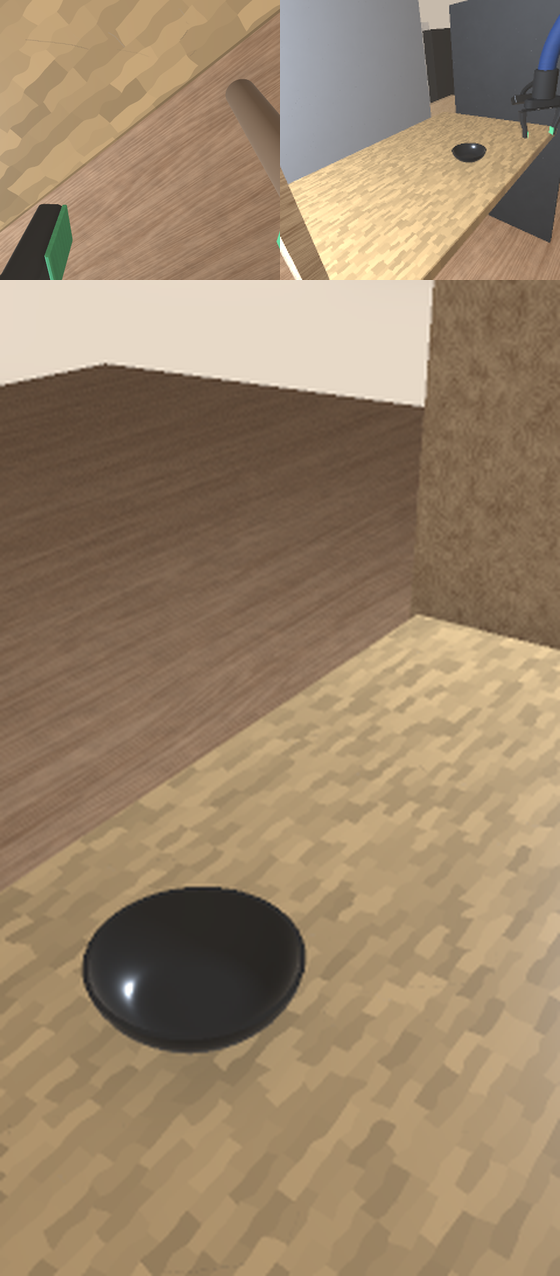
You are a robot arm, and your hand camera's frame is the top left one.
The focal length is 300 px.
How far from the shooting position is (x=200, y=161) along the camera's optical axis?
1043 millimetres

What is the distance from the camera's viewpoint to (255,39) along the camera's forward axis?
83.8 cm

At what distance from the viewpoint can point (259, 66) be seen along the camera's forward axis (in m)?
0.874

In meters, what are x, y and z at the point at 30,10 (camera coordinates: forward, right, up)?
(0.140, -0.050, 0.059)

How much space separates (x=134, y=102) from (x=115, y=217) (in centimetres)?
107.9

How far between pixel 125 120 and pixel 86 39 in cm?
4.5

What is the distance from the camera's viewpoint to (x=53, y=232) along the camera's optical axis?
0.092 metres

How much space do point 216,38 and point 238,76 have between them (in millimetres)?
804

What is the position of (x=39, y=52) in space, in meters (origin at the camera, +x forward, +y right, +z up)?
(0.149, -0.049, 0.042)

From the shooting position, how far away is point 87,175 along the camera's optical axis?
109.0cm

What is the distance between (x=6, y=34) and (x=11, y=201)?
0.345 ft

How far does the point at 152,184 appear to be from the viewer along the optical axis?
1099mm

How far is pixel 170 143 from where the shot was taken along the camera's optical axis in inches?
39.86

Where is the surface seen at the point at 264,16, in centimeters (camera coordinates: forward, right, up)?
(13.6, 5.6, 5.6)

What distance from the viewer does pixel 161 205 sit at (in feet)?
3.754

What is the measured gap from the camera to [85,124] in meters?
0.167

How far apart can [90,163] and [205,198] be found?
437mm
